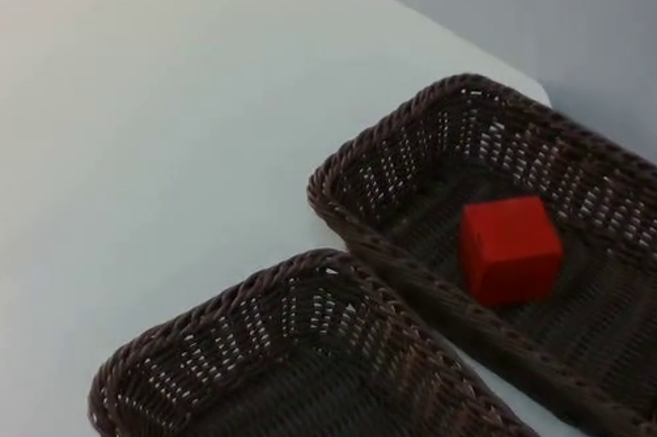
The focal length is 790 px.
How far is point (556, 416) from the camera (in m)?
0.50
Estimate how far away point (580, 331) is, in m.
0.53
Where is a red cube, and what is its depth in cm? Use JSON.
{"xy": [512, 249], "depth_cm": 50.2}
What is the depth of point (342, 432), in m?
0.48
